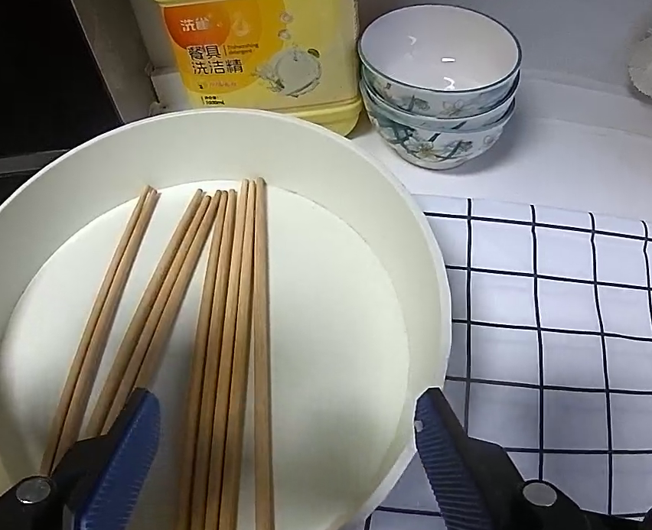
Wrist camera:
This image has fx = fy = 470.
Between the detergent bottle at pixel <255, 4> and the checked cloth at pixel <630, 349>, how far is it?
13.1 in

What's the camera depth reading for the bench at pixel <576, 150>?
14.7 in

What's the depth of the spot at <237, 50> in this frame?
11.8 in

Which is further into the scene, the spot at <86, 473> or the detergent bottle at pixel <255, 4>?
The detergent bottle at pixel <255, 4>

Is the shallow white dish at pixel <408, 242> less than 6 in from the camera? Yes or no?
No

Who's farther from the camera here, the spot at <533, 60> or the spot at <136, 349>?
The spot at <533, 60>

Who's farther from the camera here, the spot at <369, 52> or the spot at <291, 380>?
The spot at <369, 52>

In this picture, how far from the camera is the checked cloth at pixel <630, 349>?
10.3 in

